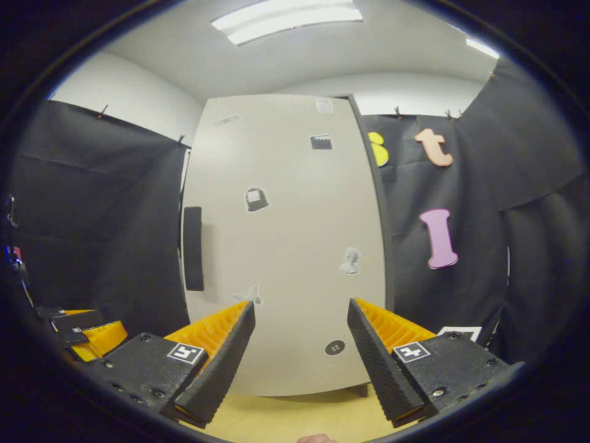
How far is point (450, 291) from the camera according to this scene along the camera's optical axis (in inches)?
21.45

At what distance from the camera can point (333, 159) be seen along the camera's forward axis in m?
0.32

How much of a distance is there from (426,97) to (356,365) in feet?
4.51

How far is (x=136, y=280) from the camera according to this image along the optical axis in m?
0.70

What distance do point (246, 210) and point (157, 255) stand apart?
0.83 m

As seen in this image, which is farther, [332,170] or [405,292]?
[405,292]

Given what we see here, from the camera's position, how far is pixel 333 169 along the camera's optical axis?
311mm

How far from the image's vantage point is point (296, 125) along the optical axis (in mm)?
324

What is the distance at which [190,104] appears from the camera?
1413mm

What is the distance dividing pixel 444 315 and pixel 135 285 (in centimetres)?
138.5

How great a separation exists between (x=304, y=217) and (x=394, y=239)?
54.5 centimetres

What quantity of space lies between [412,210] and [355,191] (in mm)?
519

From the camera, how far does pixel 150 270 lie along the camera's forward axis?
0.76m

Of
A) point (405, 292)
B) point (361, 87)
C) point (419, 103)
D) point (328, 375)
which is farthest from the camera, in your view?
point (361, 87)

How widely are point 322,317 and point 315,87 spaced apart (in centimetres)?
153.1

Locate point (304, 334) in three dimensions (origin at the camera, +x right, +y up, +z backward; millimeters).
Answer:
(14, -194, -255)

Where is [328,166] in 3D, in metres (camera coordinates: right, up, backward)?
(0.055, 0.103, -0.311)

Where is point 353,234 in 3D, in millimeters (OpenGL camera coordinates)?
(88, -23, -291)

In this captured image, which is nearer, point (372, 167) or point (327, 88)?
point (372, 167)

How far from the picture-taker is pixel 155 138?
945 millimetres

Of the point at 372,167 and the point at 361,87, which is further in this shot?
the point at 361,87

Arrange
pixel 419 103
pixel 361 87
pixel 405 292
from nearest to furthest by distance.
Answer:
pixel 405 292 → pixel 419 103 → pixel 361 87

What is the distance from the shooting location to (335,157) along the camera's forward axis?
0.32 meters
